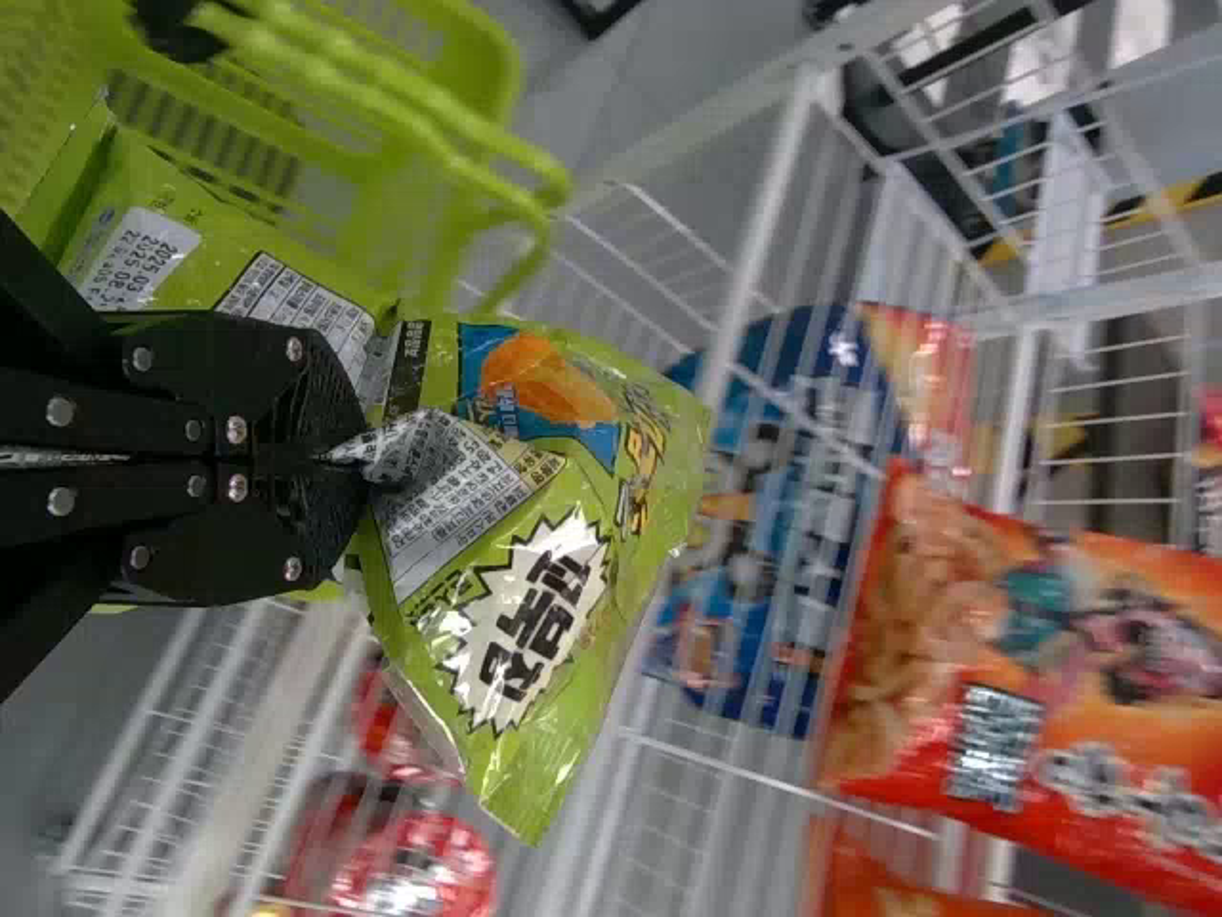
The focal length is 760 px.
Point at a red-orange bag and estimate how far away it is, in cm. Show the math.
Position in the image: (1028, 673)
Edge pixels: (1010, 838), (1104, 535)
Size in pixels = √((1104 - 1010)² + (838 - 535)²) = 317 px
Actual size ≈ 15.2 cm
Distance = focal length · actual size / size in pixels = 760 · 15.2 / 317 = 36.4 cm
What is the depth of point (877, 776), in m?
0.34
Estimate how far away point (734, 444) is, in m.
0.48
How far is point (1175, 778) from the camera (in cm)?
30.7
